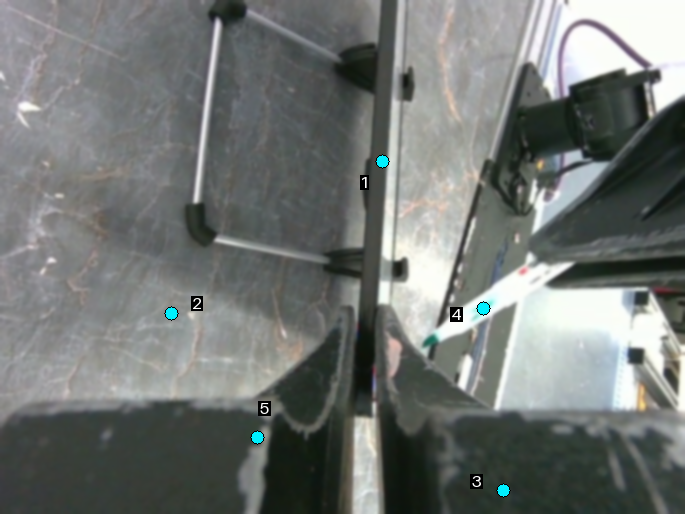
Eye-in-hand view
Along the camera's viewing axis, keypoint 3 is 0.031 m out.
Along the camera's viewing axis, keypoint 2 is 0.262 m out.
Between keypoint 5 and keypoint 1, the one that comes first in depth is keypoint 5.
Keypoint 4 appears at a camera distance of 0.170 m.
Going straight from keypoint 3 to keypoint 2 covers 0.255 m.
